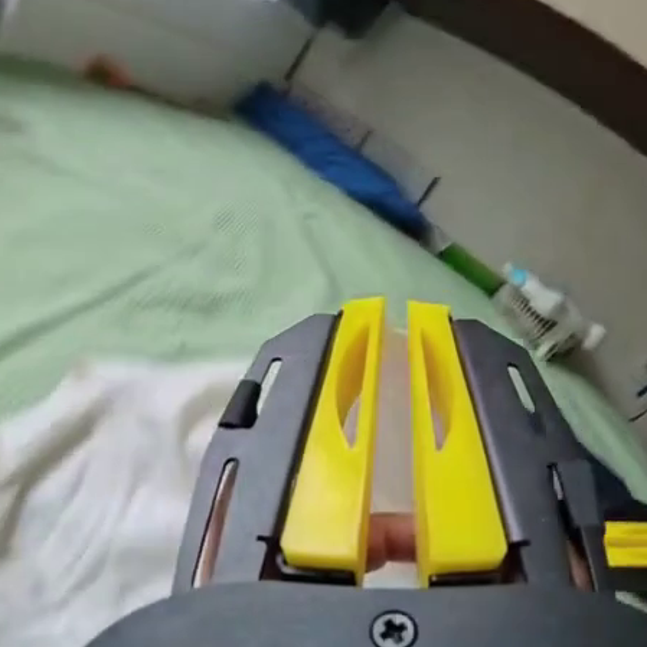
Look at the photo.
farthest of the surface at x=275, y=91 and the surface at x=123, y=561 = surface at x=275, y=91
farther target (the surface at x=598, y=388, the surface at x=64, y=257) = surface at x=598, y=388
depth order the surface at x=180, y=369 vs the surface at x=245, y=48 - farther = surface at x=245, y=48
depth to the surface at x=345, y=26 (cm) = 102.6
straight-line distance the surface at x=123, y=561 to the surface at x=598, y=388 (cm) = 122.5
